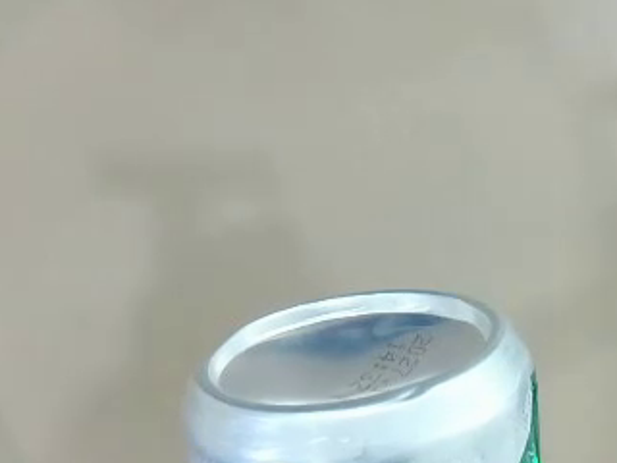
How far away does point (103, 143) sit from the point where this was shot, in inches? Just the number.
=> 12.6
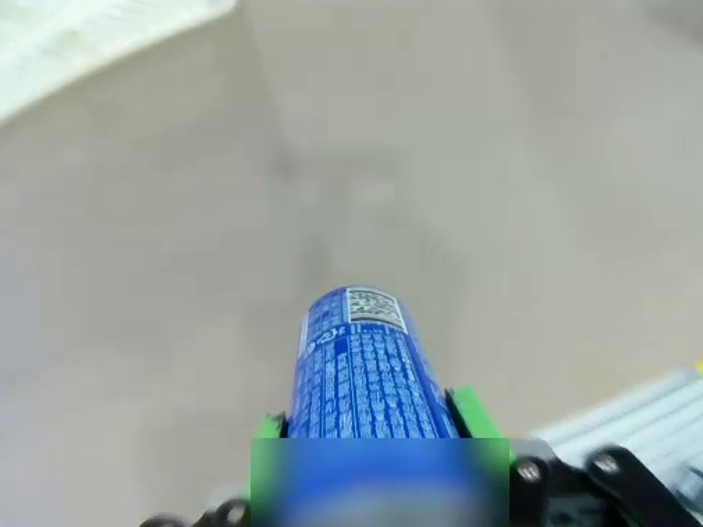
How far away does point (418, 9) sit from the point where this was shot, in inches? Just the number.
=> 13.3
